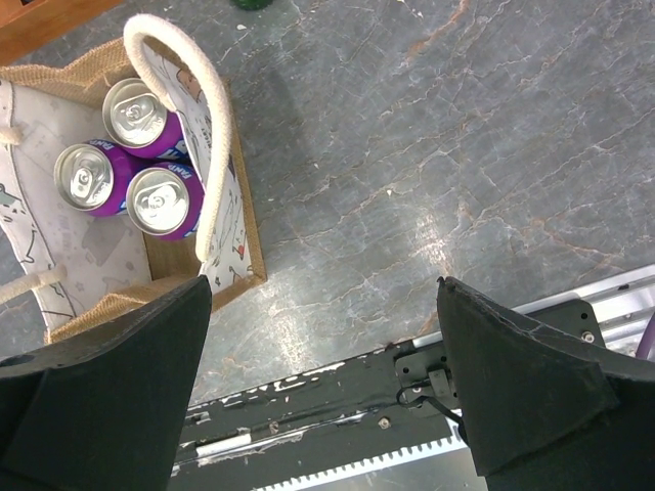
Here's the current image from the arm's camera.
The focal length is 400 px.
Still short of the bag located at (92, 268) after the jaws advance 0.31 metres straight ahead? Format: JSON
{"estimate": false}

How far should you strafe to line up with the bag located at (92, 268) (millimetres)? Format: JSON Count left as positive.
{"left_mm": 210}

